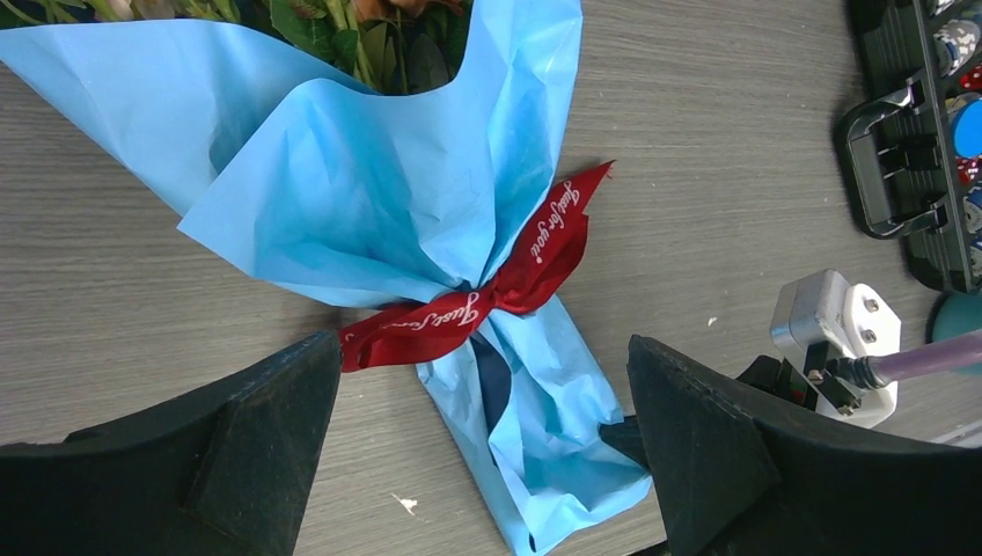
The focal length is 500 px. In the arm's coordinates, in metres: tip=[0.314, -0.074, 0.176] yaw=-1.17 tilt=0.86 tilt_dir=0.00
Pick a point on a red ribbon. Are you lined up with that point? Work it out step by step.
Red ribbon: at (413, 333)
Spot straight below the gripper: (398, 299)
Gap right in the picture ≈ 0.006 m
Gap up in the picture ≈ -0.016 m
Picture right, in the arm's axes = (cos(yaw), sin(yaw)) = (cos(-1.17), sin(-1.17)) = (0.390, -0.921)
Picture up, in the arm's axes = (-sin(yaw), cos(yaw)) = (0.921, 0.390)
Move = gap right · picture right + gap up · picture up = 0.006 · (0.390, -0.921) + (-0.016) · (0.921, 0.390) = (-0.012, -0.012) m
New position = tip + move = (0.314, -0.074) + (-0.012, -0.012) = (0.302, -0.086) m
Distance to move = √((-0.012)² + (-0.012)²) = 0.017 m
Lined up (within 0.02 m)? 0.017 < 0.02, so yes
